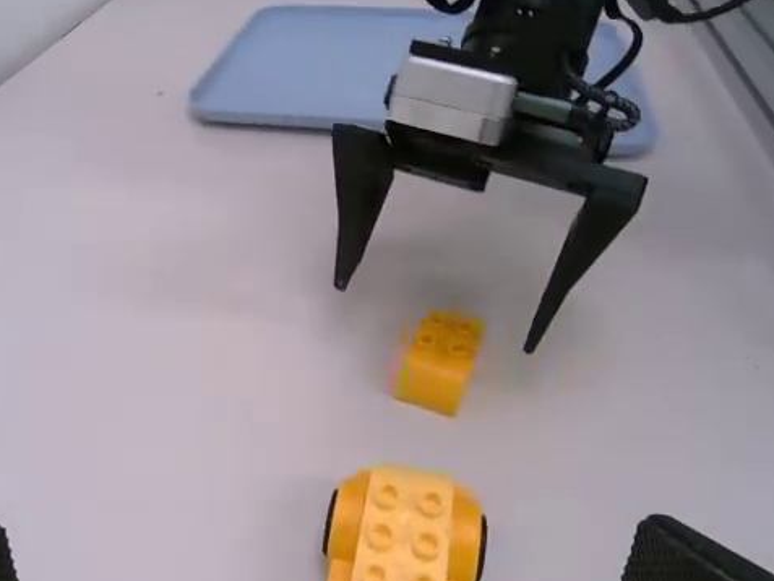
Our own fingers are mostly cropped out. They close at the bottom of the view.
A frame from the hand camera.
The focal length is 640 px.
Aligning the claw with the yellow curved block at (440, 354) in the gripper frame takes 58 millimeters to the right and 75 millimeters down.
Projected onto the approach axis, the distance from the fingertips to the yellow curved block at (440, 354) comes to 199 millimeters.
